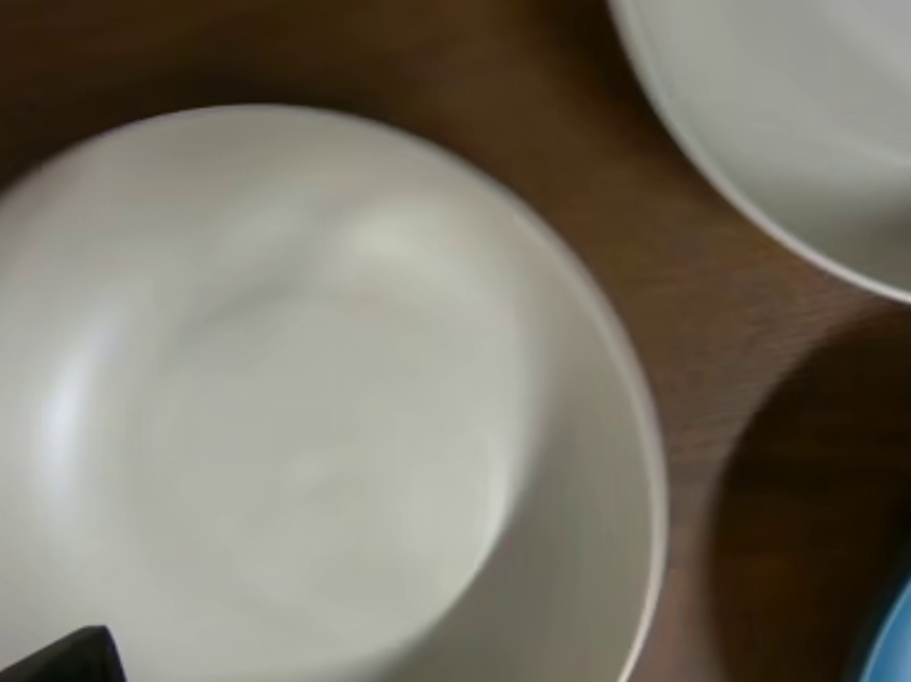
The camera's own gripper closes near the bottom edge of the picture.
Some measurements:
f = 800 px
1. Does the ray from the fingers go within 5 cm of the white bowl seen at (271, 442)? Reply YES or NO.
NO
2. find the forward offset of the white bowl seen at (271, 442) from the fingertips along the gripper's pointing direction
about 14 cm
